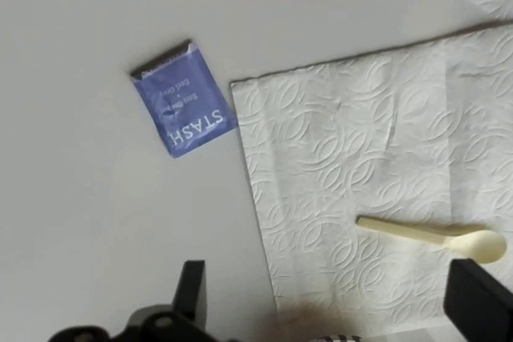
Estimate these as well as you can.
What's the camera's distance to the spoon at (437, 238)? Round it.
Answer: The camera is 42 centimeters from the spoon at (437, 238).
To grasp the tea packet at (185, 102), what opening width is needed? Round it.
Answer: I'd put it at 6 centimeters.
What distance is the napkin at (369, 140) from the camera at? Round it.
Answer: Somewhere near 39 centimeters.
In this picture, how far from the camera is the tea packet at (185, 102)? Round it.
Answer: Roughly 37 centimeters from the viewpoint.
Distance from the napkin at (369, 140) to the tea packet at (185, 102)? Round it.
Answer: 16 centimeters
